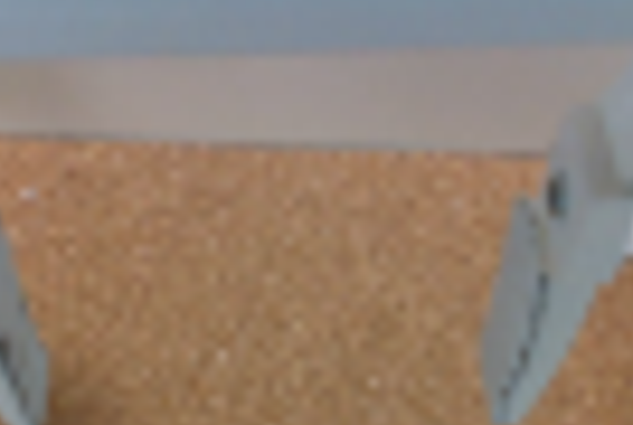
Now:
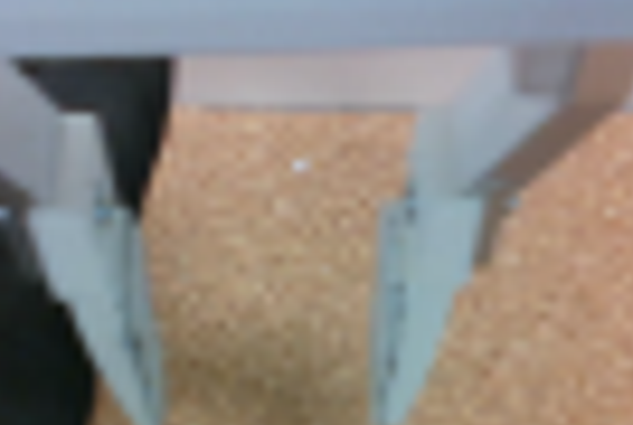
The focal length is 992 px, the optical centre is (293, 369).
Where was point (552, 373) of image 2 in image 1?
[249, 382]
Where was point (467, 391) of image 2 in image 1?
[182, 402]
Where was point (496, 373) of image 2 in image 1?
[205, 384]
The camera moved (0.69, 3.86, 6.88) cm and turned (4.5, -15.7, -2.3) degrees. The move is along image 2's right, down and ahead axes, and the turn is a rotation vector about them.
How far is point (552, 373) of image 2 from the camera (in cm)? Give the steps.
Same point in image 1: (249, 382)
Lens distortion: small
With the camera's turn undone = (249, 382) rotated by (-4.5, 15.7, 2.3) degrees = (523, 466)
Parallax in y = 466 - 373 = 93 px
Pixels from centre = 466 - 369 = 97 px
Depth = (focal length * move down - pixels from centre * move ahead) / parallax = (992 * 3.86 - 97 * 6.88) / 93 = (3829.12 - 667.36) / 93 = 3161.76 / 93 = 34.0 cm
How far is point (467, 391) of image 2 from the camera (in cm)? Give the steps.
Same point in image 1: (182, 402)
Lens distortion: small
With the camera's turn undone = (182, 402) rotated by (-4.5, 15.7, 2.3) degrees = (453, 482)
Parallax in y = 482 - 391 = 91 px
Pixels from centre = 482 - 369 = 113 px
Depth = (focal length * move down - pixels from centre * move ahead) / parallax = (992 * 3.86 - 113 * 6.88) / 91 = (3829.12 - 777.44) / 91 = 3051.68 / 91 = 33.5 cm
